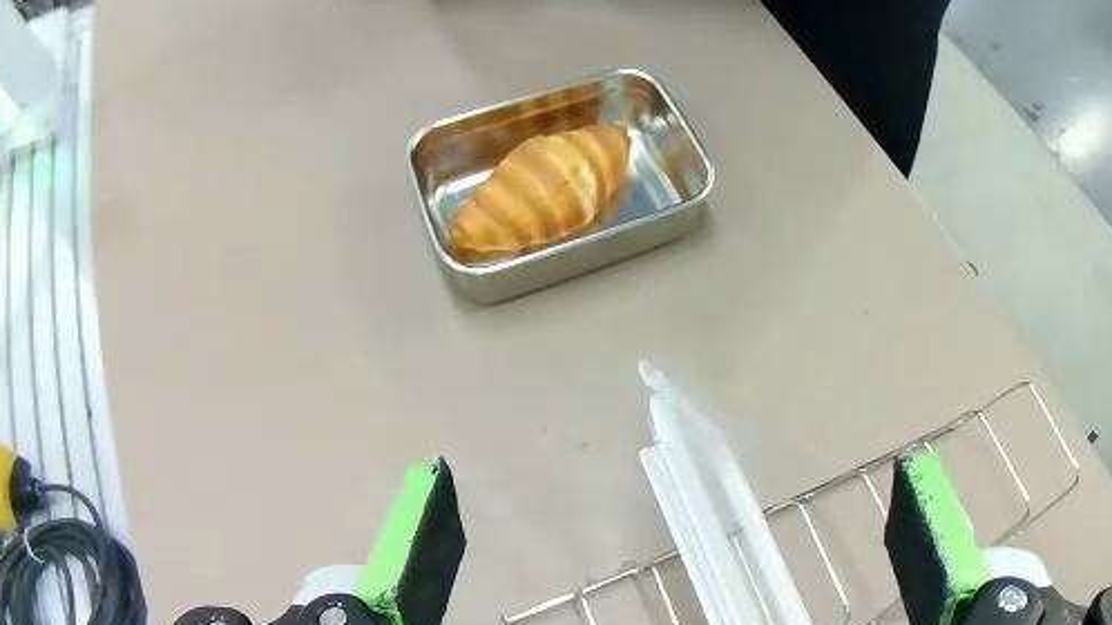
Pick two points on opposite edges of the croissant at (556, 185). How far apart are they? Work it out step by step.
True size: about 12.3 cm
Endpoints: (455, 218), (625, 164)
Apparent size = sqrt((625 - 455)^2 + (218 - 164)^2) = 178 px
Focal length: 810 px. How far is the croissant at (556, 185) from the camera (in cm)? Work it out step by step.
Depth = focal length * true size / apparent size = 810 * 12.3 / 178 = 56.0 cm
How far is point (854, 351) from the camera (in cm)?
51.1
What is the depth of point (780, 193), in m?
0.580
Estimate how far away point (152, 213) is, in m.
0.554
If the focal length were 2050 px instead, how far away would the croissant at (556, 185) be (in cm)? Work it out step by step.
Depth = focal length * true size / apparent size = 2050 * 12.3 / 178 = 141.7 cm
